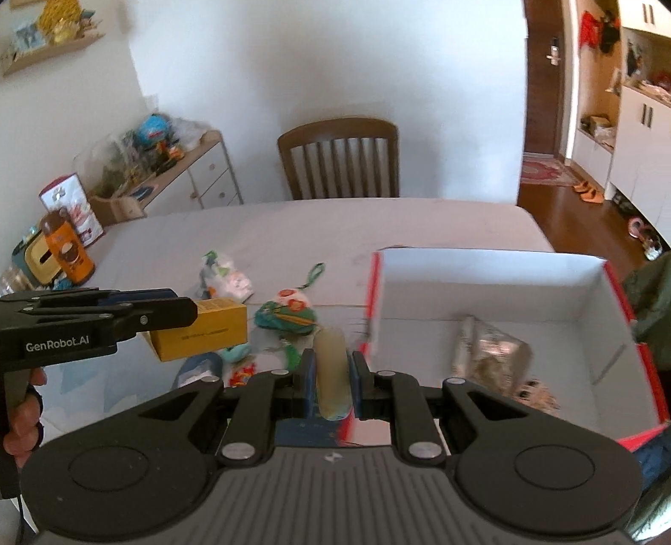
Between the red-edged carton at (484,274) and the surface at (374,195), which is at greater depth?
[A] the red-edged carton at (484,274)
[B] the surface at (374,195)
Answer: [B]
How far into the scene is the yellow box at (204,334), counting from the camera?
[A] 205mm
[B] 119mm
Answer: [A]
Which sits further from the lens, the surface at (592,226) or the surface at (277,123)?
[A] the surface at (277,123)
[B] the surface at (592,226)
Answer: [B]
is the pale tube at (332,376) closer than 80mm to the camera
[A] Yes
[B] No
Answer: [B]
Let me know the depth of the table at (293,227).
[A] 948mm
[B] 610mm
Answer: [B]
